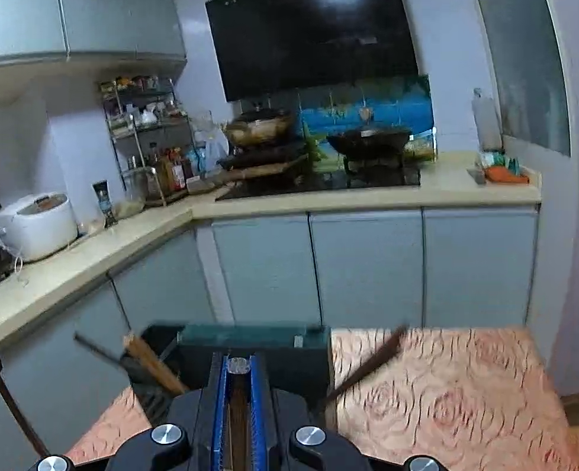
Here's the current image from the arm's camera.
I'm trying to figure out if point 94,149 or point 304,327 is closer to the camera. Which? Point 304,327
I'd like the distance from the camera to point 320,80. 142.0 cm
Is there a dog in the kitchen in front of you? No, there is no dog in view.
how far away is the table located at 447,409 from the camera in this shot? 39.5 cm
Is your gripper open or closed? My gripper looks closed or nearly closed, with its blue-edged fingers close together.
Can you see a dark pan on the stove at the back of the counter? Yes, there is a dark pan on the stove.
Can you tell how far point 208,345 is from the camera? 34.1 cm
